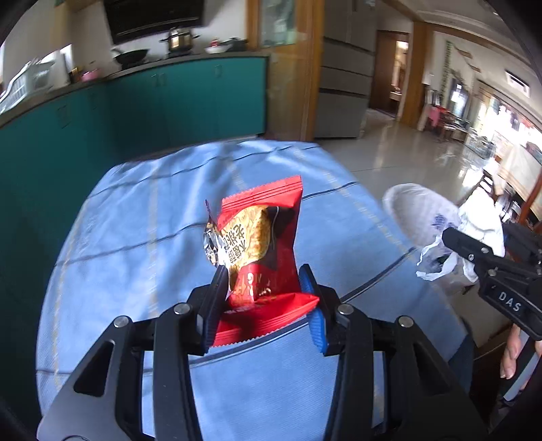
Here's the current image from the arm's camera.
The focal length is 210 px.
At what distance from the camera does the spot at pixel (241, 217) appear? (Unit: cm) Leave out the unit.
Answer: 11.1
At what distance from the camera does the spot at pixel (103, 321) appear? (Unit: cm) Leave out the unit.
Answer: 15.5
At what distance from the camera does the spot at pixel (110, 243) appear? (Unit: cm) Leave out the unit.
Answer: 23.8
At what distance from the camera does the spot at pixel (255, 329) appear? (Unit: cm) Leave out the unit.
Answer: 8.3
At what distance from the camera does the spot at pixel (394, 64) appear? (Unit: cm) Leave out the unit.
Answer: 306.7
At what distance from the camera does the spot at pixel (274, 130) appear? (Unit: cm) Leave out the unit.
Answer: 159.9
